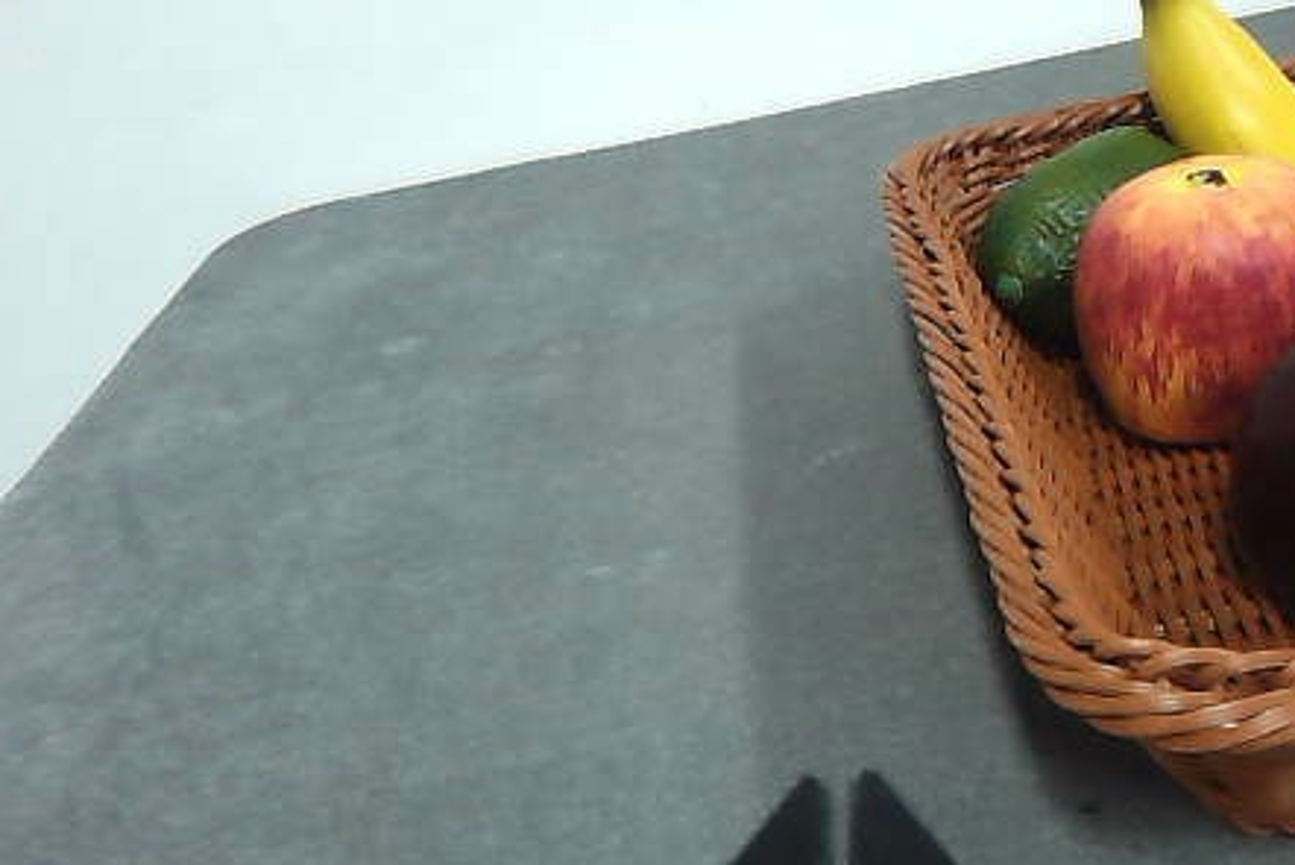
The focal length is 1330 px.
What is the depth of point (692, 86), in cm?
69.9
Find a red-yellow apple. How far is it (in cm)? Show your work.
Position in the image: (1214, 256)
Edges: (1212, 156), (1212, 441)
Apparent size = 441 − 156 = 285 px
Real size ≈ 7.1 cm
Depth = focal length × real size ÷ apparent size = 1330 × 7.1 ÷ 285 = 33.1 cm
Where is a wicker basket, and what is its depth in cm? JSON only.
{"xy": [1293, 728], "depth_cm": 20.4}
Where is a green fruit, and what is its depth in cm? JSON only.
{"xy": [1038, 215], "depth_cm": 38.3}
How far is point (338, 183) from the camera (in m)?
0.705
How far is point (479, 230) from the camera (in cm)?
63.8
